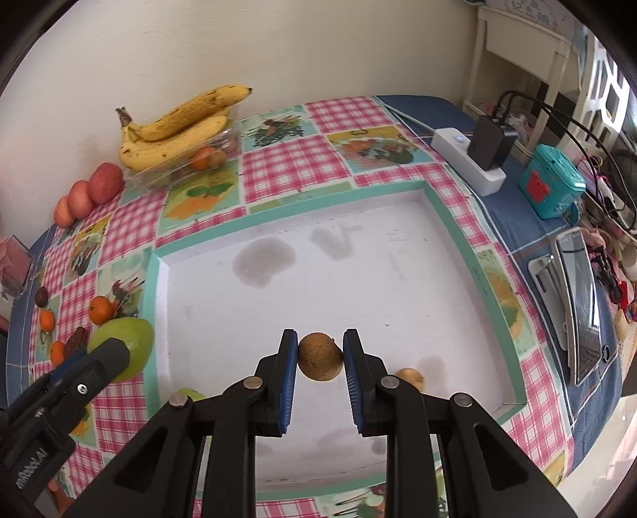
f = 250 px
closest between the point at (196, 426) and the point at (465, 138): The point at (196, 426).
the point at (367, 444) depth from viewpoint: 15cm.
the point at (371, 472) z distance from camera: 13cm.
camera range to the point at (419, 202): 23cm.
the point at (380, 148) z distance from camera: 28cm.
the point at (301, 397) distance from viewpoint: 17cm.
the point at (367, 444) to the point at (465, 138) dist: 38cm.
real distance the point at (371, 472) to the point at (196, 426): 14cm.
